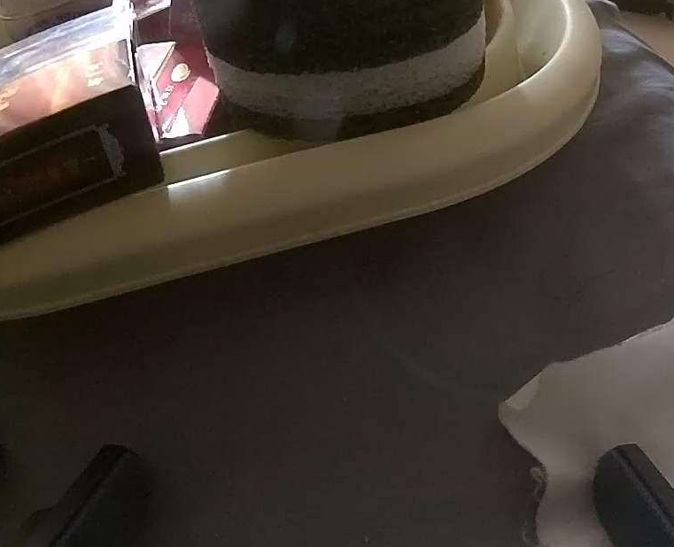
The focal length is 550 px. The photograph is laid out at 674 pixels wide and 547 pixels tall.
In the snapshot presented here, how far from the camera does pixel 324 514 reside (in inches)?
3.93

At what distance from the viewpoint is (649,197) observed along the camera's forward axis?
0.469ft

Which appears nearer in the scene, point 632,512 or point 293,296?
point 632,512

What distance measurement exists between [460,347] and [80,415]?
9.0cm

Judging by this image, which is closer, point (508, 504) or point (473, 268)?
point (508, 504)

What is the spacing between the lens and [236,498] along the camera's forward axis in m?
0.102

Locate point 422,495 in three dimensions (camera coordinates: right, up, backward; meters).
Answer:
(0.017, -0.044, -0.101)

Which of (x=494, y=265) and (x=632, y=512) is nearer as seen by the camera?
(x=632, y=512)

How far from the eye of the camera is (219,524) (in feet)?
0.325

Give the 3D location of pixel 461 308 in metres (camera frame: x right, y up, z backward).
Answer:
(0.029, -0.008, -0.127)

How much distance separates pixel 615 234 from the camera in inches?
5.32

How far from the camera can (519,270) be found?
131 millimetres

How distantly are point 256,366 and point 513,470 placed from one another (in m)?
0.060

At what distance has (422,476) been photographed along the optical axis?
0.340 ft

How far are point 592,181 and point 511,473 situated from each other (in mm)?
90

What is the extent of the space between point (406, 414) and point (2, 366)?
102 millimetres

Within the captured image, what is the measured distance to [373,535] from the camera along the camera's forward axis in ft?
0.318

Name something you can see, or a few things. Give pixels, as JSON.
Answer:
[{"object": "big dark box", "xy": [36, 151]}, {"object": "white cloth", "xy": [656, 399]}, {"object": "cream plastic basin", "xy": [382, 187]}]
